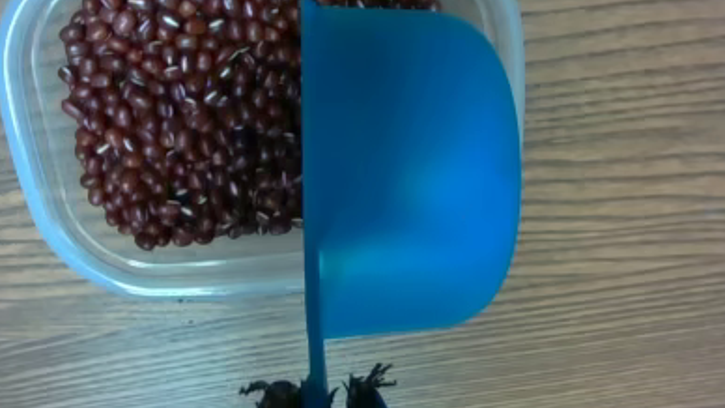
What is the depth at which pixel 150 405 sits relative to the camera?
302mm

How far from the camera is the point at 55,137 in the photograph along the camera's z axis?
188 millimetres

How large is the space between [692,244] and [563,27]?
0.135 m

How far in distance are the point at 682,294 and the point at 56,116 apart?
0.305 metres

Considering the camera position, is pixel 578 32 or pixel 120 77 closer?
pixel 120 77

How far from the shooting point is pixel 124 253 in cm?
20.9

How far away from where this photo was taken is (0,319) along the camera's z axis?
10.80 inches

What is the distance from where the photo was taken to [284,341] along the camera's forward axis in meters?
0.299

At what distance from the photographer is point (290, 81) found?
20.8 cm

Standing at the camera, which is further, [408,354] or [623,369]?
[623,369]

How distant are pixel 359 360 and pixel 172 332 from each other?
93mm

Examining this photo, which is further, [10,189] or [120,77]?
[10,189]

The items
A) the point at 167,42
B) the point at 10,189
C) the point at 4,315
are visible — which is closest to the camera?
the point at 167,42

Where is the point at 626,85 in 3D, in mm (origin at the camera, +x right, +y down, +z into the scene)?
(118, -53, 275)

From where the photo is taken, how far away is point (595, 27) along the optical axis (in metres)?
0.263

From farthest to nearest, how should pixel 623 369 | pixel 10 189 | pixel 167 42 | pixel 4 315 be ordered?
pixel 623 369 > pixel 4 315 > pixel 10 189 > pixel 167 42

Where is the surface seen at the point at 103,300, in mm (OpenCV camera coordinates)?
(-121, 45, 278)

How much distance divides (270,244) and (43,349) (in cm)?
14.2

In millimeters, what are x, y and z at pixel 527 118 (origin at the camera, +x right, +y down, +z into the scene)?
(74, -38, 274)

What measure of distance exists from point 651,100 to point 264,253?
0.189 m

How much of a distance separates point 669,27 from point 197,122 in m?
0.208

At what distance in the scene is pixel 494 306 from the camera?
30.7 cm

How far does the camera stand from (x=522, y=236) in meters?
0.295
